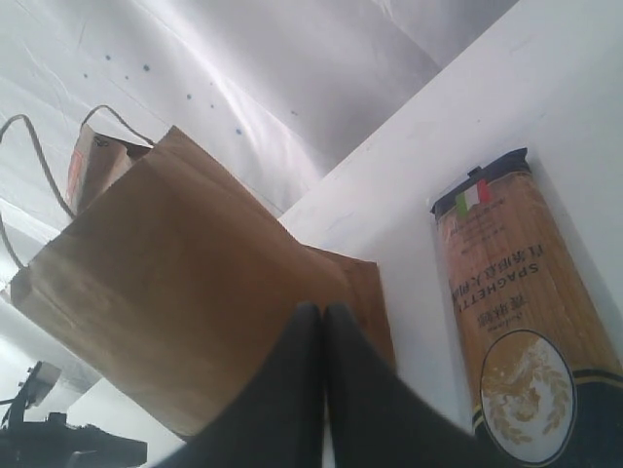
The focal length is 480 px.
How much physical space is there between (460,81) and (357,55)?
183mm

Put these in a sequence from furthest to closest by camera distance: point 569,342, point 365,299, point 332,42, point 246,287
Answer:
point 332,42 > point 365,299 > point 246,287 > point 569,342

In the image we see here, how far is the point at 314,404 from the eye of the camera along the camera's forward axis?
0.075 m

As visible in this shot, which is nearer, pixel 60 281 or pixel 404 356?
pixel 60 281

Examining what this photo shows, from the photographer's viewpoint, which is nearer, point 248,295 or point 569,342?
point 569,342

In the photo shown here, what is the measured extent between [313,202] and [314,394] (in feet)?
2.420

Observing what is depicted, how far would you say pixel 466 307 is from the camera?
0.360m

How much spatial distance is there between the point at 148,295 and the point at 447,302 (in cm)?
24.2

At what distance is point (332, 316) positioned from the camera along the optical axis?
4.21 inches

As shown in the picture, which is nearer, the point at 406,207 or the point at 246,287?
the point at 246,287

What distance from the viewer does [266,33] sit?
761 millimetres

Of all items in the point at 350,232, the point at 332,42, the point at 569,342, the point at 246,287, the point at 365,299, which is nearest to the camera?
the point at 569,342

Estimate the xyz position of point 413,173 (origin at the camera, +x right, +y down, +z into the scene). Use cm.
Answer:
(12.9, -4.8, 60.7)

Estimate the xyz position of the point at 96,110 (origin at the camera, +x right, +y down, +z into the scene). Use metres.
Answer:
(-0.365, -0.171, 0.824)

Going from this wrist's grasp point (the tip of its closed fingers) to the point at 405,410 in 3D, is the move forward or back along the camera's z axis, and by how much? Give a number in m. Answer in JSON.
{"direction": "back", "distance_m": 0.047}

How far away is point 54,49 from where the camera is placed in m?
0.771

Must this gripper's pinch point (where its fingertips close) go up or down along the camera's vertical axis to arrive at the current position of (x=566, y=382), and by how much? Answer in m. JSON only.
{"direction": "down", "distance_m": 0.060}

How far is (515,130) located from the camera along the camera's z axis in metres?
0.497

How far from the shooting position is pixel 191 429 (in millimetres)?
361

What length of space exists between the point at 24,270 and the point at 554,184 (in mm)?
398

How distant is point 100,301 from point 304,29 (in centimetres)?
57.8

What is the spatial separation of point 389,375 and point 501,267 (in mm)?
301

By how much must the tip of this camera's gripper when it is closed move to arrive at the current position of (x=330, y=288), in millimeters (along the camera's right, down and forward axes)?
(18, 37, 312)

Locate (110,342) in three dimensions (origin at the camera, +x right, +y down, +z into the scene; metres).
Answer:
(-0.131, 0.086, 0.317)

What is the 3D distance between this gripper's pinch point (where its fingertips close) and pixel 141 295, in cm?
22.5

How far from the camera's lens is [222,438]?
0.201 ft

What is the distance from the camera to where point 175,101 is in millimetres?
833
